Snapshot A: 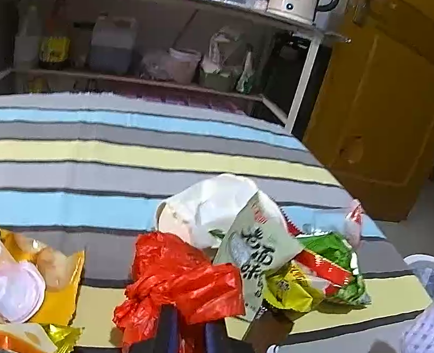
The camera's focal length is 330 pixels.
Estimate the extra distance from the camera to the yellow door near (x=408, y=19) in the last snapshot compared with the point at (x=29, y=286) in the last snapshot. 33.4 in
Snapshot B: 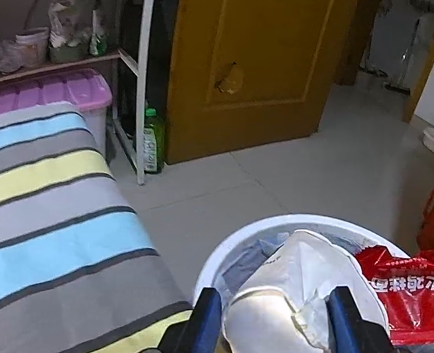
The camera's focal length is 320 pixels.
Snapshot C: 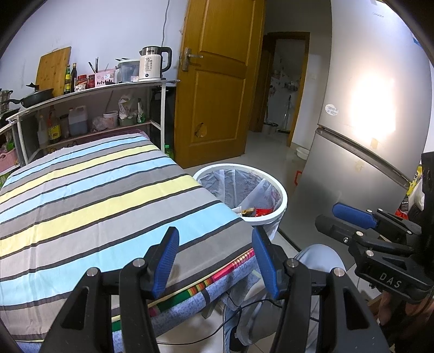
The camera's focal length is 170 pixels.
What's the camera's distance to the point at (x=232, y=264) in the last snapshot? 7.1 in
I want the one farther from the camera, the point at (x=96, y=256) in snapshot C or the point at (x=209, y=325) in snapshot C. the point at (x=209, y=325) in snapshot C
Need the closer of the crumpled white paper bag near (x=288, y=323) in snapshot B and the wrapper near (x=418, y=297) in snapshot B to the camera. the crumpled white paper bag
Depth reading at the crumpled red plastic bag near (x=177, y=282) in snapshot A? 4.5 in
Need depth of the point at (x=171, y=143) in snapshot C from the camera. 49.9 in
